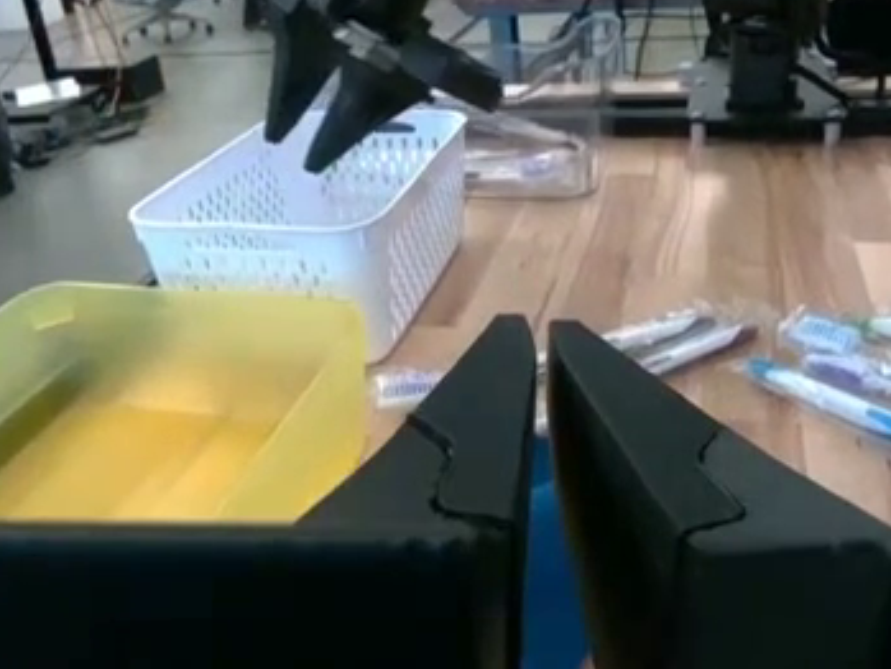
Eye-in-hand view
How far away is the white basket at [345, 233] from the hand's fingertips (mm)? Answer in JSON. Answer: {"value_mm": 313}
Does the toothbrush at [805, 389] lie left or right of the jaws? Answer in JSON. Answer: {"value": "right"}
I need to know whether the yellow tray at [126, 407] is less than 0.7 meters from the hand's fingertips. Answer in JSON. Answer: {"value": true}
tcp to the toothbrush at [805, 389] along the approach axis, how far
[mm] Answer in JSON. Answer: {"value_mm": 242}
